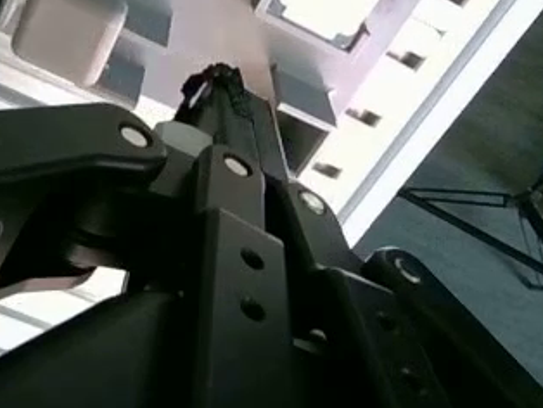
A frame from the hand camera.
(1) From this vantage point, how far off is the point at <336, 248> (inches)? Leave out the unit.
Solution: 4.8
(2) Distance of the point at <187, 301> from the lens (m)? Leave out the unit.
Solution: 0.089
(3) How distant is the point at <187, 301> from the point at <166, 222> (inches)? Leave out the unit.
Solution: 1.1
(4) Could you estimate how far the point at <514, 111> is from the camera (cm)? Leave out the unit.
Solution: 137.8
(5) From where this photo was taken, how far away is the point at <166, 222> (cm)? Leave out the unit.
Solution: 11.3
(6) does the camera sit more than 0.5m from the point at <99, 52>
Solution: No
